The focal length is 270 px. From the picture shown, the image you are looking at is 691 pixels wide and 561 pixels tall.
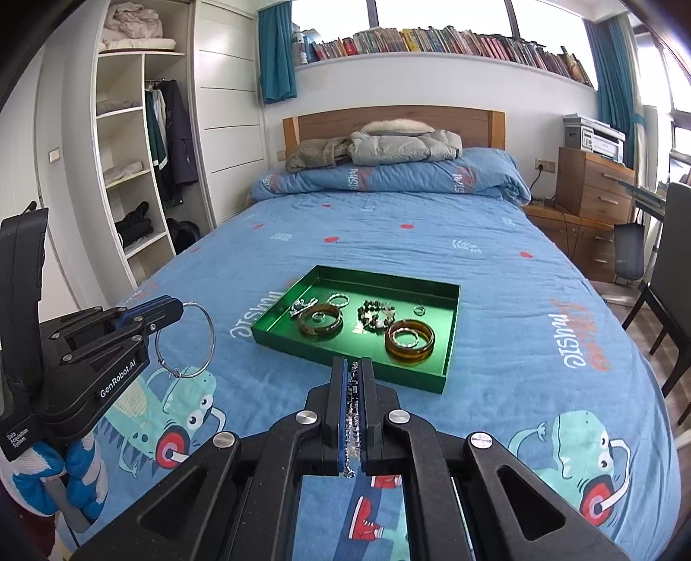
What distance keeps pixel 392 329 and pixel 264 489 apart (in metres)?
0.366

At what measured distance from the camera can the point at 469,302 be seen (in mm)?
471

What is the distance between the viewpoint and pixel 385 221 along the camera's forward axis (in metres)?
0.909

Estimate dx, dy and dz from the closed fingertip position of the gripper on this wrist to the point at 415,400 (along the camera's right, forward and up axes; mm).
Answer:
(78, 178, -96)

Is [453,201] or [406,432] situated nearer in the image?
[406,432]

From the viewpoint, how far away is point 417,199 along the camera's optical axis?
1.147m

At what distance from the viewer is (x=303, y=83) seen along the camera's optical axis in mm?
1504

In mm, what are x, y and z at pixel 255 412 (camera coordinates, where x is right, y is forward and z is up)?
(-128, 312, -156)

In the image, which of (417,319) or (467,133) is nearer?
(417,319)

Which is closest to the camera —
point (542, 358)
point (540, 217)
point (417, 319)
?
point (542, 358)

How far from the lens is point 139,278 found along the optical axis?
1411 millimetres

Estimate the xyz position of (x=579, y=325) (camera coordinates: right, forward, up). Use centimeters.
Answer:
(43.7, 37.1, -6.0)

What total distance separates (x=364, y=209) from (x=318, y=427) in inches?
41.89

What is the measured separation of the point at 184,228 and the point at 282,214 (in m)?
0.846

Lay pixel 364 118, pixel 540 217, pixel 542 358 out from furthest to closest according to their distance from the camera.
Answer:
pixel 364 118, pixel 540 217, pixel 542 358

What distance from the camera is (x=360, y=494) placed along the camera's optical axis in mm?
217

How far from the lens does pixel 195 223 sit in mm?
1537

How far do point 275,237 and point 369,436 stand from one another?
0.842 meters

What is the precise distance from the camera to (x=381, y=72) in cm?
135.2

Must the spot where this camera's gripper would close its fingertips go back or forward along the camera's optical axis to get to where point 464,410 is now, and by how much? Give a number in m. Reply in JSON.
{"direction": "forward", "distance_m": 0.157}

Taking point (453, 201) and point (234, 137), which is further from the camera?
point (234, 137)

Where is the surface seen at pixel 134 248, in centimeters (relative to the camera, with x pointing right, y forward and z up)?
(-112.0, 102.1, 23.6)

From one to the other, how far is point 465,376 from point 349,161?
134.4 cm

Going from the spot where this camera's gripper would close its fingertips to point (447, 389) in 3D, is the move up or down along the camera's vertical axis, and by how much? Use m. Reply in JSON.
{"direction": "down", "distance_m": 0.088}

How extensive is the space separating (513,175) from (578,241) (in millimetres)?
676

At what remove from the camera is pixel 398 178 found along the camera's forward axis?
1.255m

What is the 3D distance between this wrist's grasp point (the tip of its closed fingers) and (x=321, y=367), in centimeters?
25.4
